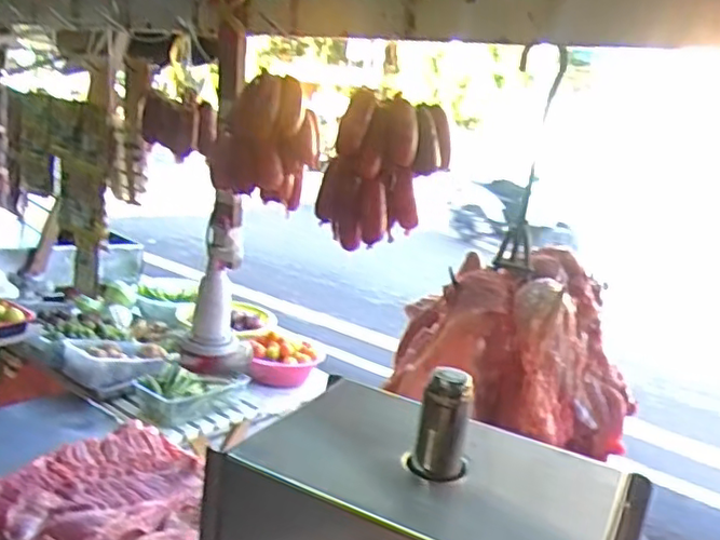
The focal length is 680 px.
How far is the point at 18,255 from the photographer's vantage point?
1.946 m

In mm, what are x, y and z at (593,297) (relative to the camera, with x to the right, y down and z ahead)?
(227, 27, 666)

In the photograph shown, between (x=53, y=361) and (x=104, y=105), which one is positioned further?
(x=53, y=361)

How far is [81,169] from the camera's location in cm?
112.9

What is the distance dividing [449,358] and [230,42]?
526 millimetres

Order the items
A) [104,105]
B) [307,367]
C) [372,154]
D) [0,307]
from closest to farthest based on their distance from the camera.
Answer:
[372,154], [104,105], [0,307], [307,367]

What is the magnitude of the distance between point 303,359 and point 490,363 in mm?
1214

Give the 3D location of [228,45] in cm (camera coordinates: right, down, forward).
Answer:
(-16.8, -28.6, 87.4)

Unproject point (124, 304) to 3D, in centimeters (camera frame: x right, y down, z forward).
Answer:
(-69.9, 10.1, 203.0)

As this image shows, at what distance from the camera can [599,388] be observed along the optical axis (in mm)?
663

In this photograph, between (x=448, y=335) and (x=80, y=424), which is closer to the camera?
(x=448, y=335)

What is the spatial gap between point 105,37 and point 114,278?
3.905ft

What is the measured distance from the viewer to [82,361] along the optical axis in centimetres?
156.3

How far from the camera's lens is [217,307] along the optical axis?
0.939m

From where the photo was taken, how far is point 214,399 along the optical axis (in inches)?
63.89

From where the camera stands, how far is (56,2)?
3.690 feet

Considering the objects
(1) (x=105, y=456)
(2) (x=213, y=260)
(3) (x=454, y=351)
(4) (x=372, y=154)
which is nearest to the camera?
(3) (x=454, y=351)

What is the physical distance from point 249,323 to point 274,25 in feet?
4.035

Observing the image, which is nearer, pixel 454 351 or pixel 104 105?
pixel 454 351

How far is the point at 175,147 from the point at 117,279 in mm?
1371

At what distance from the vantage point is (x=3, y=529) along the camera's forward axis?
111.2cm

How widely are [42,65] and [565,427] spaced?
130.6cm

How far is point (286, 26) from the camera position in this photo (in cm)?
81.7
